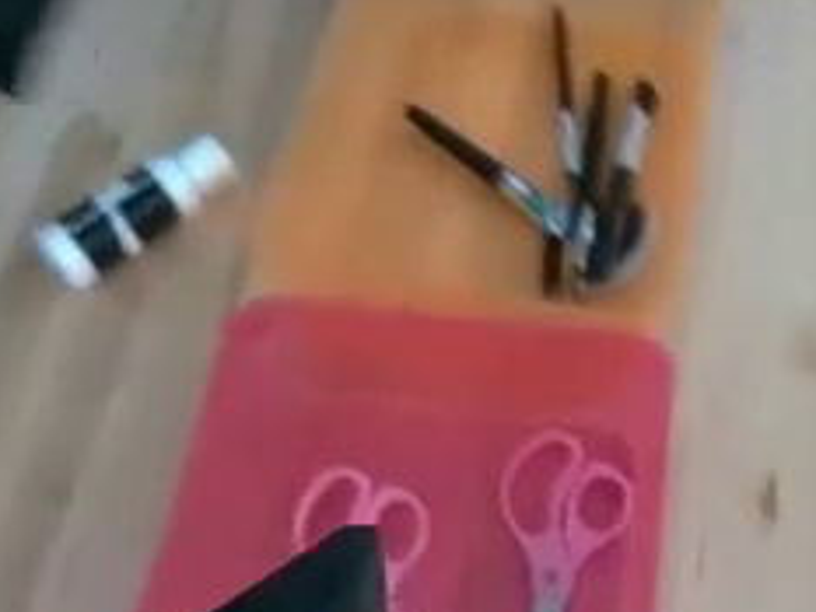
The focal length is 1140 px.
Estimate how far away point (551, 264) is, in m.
0.56
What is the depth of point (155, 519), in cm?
49.9
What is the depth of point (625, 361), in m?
0.48
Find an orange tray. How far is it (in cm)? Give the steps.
Location: (383, 229)
Endpoints: (309, 89), (705, 139)
Size in pixels = √((705 - 309)² + (139 - 89)²) = 399 px
Physical size ≈ 20.7 cm
Depth = focal length · physical size / size in pixels = 1140 · 20.7 / 399 = 59.1 cm
